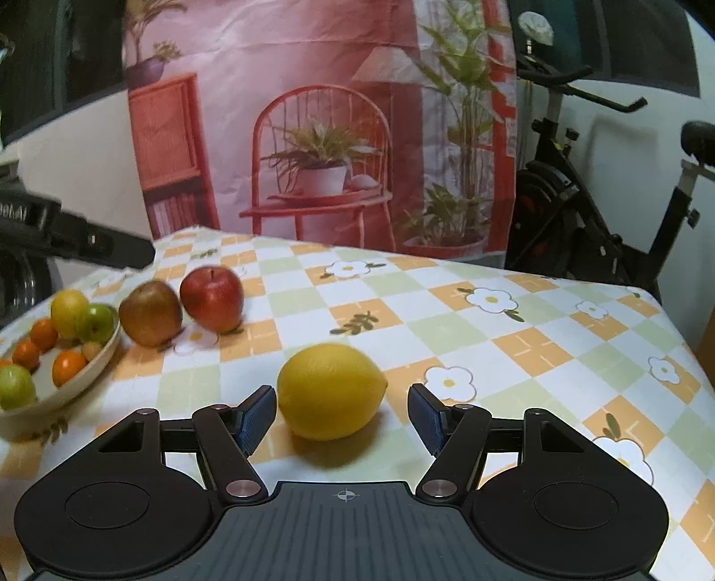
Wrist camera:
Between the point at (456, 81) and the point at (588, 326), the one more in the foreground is the point at (588, 326).
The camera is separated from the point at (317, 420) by 5.8 in.
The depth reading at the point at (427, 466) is 6.7 in.
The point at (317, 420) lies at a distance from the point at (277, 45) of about 37.5 in.
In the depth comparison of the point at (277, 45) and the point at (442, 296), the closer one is the point at (442, 296).
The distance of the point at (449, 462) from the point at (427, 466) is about 4.8 in.
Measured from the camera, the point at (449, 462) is 2.6 in away.
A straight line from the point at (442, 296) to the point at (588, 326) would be 6.4 in long.
